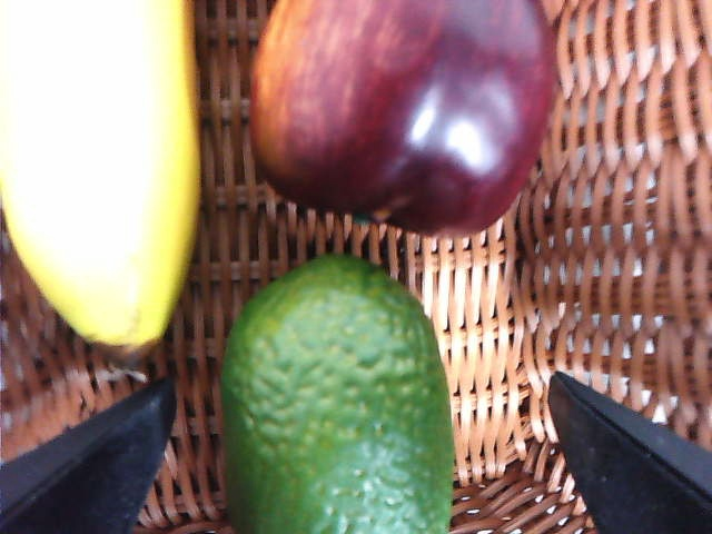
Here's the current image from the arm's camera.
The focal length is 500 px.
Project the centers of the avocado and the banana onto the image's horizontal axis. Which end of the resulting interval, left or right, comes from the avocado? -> right
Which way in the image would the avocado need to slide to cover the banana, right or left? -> left
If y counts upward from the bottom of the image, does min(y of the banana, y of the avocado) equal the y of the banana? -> no
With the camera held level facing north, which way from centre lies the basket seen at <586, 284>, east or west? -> east
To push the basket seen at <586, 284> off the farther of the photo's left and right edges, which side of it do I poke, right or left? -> right
